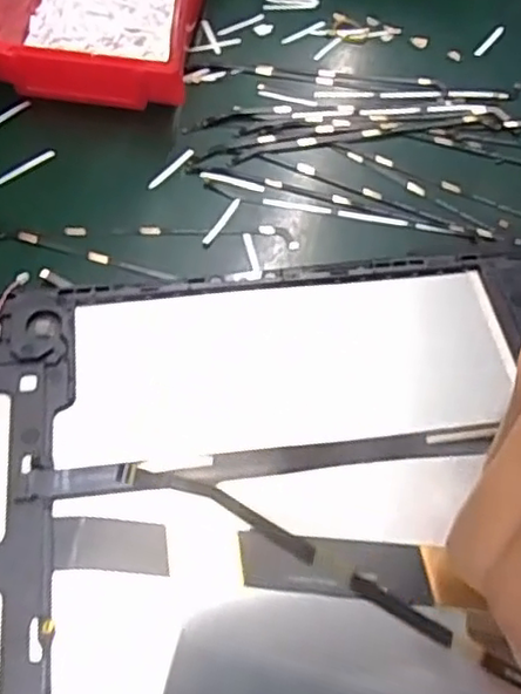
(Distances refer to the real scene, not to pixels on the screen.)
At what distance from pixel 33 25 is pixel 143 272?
6.65 inches

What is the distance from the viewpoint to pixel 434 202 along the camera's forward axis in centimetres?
34.5

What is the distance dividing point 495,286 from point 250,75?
20.8 cm

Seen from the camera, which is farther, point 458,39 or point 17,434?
point 458,39

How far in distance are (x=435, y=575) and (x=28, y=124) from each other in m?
0.28

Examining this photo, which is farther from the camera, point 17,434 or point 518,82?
point 518,82

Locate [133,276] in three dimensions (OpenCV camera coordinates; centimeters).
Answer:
(-5.6, -3.3, 31.2)

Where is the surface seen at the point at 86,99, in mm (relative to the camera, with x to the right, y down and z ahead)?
(-88, -126, 342)

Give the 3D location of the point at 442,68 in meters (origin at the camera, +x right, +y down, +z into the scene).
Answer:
(0.103, -0.159, 0.396)

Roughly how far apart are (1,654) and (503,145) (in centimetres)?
31.5

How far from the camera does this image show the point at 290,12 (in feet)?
1.35

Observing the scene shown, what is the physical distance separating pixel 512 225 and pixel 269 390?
0.16 metres

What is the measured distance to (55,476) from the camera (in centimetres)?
19.5

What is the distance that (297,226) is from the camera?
1.090 ft

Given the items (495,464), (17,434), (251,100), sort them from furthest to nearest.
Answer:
(251,100)
(17,434)
(495,464)

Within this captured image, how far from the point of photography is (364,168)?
0.35 meters

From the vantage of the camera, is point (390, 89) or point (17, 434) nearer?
point (17, 434)

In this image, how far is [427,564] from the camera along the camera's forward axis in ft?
0.64

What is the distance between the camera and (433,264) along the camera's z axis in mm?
240

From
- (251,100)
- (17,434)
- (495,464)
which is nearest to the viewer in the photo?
(495,464)

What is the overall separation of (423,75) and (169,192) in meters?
0.16

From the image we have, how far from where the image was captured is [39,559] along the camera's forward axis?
0.615 feet

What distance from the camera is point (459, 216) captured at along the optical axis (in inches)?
13.42
